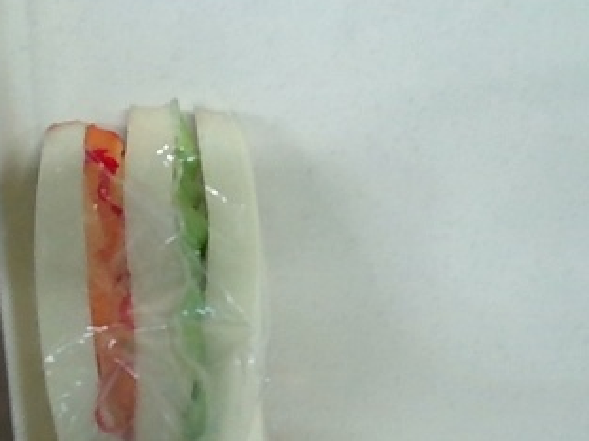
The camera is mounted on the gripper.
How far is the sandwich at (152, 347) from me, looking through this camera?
around 13.4 centimetres

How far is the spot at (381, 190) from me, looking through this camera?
around 20.2 centimetres

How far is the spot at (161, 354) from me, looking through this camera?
around 13.3 centimetres

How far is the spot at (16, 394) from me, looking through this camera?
around 20.1 centimetres

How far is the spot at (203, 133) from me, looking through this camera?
around 17.6 centimetres

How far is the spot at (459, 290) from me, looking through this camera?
around 20.9 centimetres

